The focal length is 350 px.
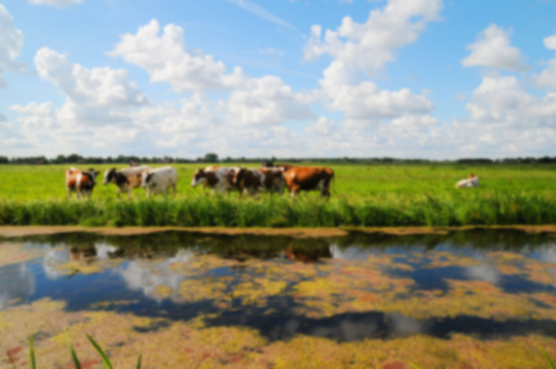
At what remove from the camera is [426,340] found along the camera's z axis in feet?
12.7

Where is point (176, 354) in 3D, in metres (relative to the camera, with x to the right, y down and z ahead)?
(-1.06, 1.77, 3.65)

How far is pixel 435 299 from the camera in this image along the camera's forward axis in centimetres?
499

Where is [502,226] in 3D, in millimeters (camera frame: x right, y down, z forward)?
(6868, 1288, 10750)

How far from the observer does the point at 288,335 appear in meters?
3.96

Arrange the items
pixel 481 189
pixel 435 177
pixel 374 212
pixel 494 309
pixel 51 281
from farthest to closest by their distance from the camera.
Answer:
1. pixel 435 177
2. pixel 481 189
3. pixel 374 212
4. pixel 51 281
5. pixel 494 309

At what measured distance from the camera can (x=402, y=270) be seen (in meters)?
6.37

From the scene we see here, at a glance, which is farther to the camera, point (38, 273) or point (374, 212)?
point (374, 212)

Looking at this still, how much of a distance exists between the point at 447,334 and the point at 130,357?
346 centimetres

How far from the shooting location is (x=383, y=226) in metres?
10.7

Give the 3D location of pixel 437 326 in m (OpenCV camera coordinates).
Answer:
(1.90, 1.69, 4.18)

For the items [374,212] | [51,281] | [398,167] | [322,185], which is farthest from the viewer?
[398,167]

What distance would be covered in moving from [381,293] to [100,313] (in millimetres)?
3927

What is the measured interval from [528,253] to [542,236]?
2354 mm

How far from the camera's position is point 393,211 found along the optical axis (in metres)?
10.8

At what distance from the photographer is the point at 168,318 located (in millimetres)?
4449

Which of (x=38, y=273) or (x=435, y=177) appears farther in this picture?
(x=435, y=177)

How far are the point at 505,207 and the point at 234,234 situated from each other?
8534mm

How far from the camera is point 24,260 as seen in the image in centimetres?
719

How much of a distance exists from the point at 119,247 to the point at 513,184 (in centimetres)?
2784

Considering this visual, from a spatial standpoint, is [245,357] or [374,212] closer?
[245,357]

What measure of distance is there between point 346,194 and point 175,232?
7127 mm

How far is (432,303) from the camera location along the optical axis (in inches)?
191
